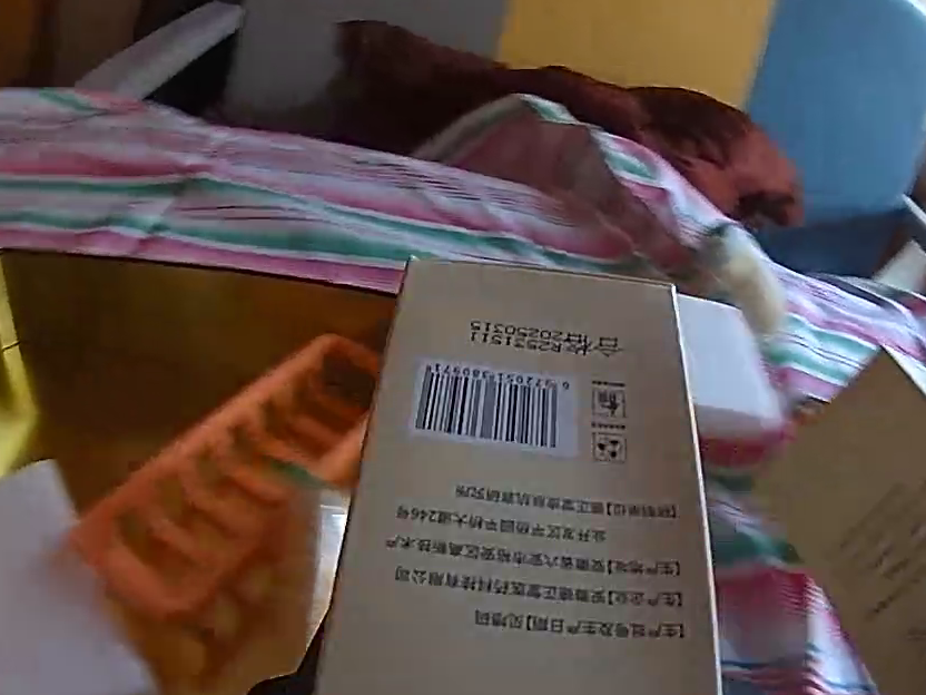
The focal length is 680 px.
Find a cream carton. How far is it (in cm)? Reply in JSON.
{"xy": [922, 529], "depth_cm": 12.5}
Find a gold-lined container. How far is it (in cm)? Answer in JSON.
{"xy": [109, 340], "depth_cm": 26.0}
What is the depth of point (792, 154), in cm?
95.2
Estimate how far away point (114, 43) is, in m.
0.993
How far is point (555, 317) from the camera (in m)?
0.112
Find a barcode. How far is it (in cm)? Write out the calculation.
Location: (494, 408)
Edge pixels: (416, 396), (573, 416)
Span in the image = √((573 - 416)² + (416 - 396)²) = 158 px
True span ≈ 2.3 cm
Distance = focal length · true span / span in the image = 680 · 2.3 / 158 = 9.9 cm
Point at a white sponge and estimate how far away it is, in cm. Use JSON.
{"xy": [20, 607], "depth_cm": 15.8}
